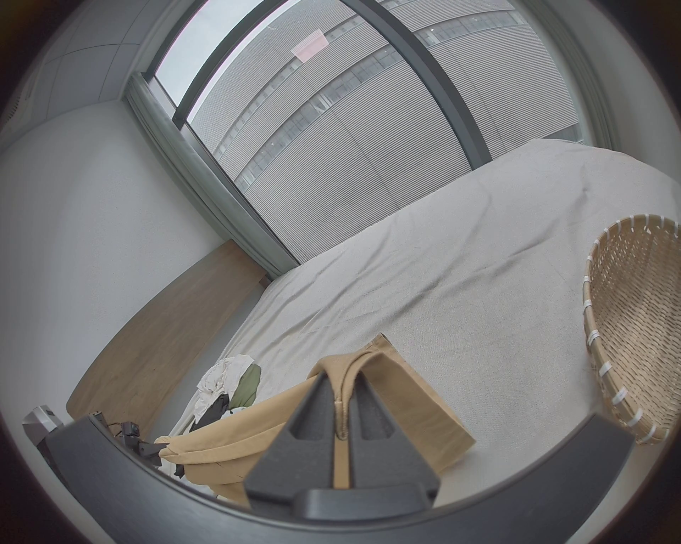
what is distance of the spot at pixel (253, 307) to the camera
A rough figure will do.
122cm.
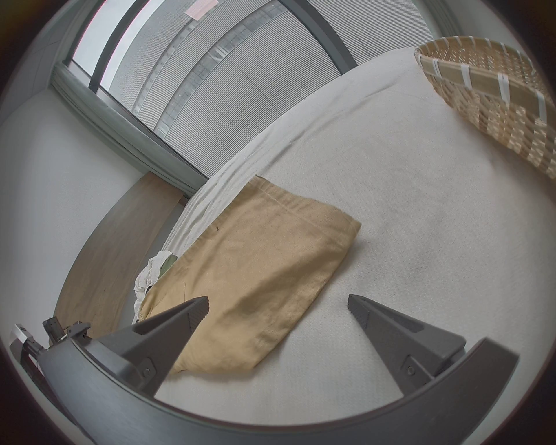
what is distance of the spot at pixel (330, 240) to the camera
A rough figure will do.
11cm.
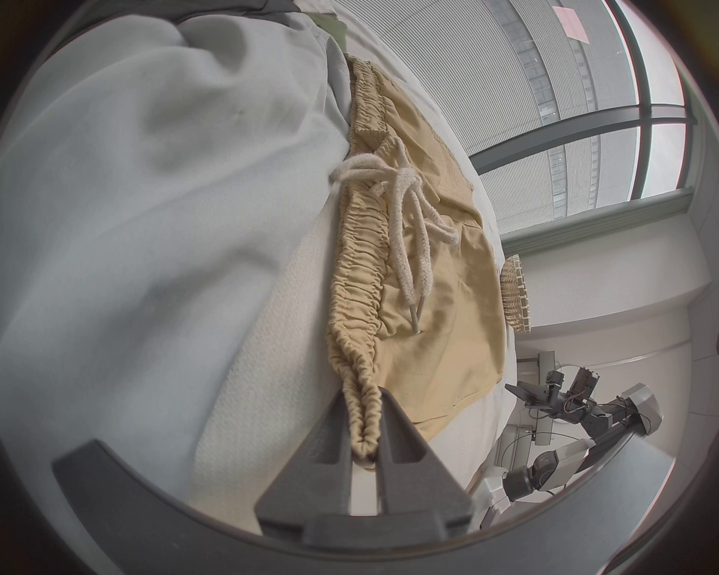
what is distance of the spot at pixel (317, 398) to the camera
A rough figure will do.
8cm.
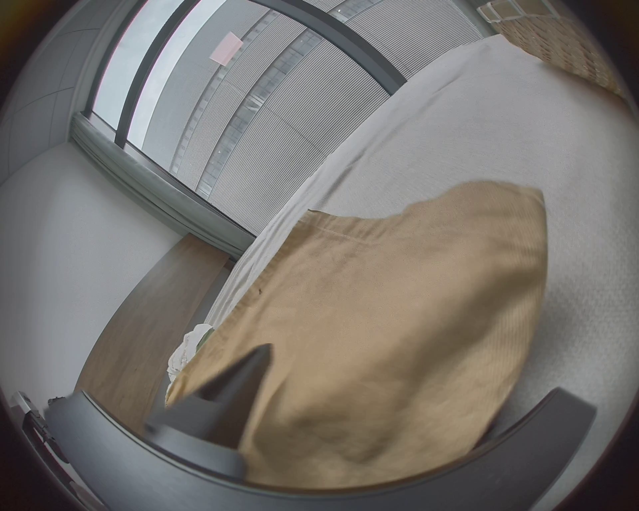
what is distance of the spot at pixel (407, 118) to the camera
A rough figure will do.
20cm.
